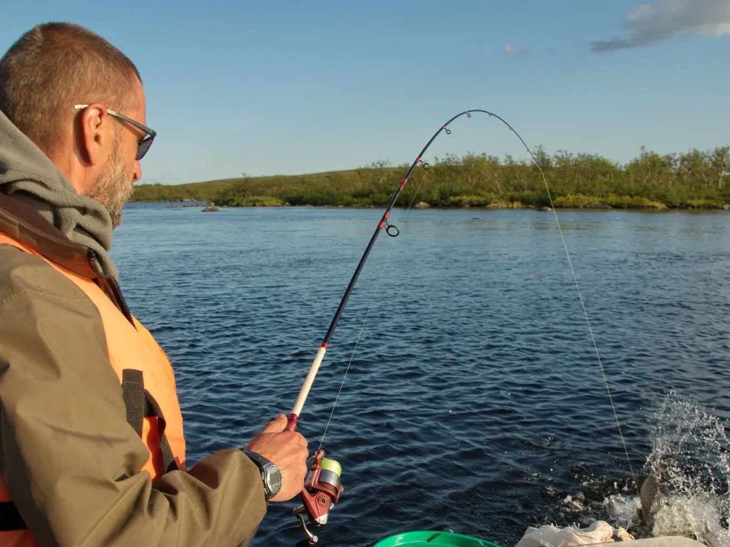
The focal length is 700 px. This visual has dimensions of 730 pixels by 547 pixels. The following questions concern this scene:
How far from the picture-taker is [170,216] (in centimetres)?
7264

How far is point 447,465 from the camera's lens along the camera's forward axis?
26.8 feet

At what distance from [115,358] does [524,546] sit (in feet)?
12.6

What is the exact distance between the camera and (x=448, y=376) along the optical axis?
11.6m

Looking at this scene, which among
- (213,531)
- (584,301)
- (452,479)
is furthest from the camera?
(584,301)

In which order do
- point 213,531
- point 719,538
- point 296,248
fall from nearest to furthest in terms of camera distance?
point 213,531 < point 719,538 < point 296,248

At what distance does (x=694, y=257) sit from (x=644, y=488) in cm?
2481

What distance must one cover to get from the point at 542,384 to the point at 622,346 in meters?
3.31

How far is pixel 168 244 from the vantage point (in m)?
36.0

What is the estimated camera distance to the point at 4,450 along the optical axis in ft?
4.94

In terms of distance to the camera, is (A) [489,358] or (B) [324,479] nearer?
(B) [324,479]

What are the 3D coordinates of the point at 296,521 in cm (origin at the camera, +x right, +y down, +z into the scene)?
(-68, 248, 703)

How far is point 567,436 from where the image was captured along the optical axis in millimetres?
9021

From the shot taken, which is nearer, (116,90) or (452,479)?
(116,90)

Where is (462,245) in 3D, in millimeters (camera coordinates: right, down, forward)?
(4941, -1417, 35515)

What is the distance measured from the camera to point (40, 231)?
178cm

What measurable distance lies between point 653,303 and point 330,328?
15912 millimetres

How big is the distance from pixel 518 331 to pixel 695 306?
5928 mm

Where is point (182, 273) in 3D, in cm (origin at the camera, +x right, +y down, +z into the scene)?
(-620, 1, 2402)

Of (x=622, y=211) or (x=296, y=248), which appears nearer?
(x=296, y=248)

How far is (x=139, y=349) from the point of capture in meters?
2.06

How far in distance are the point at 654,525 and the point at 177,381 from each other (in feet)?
24.4

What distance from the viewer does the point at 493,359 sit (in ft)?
41.7
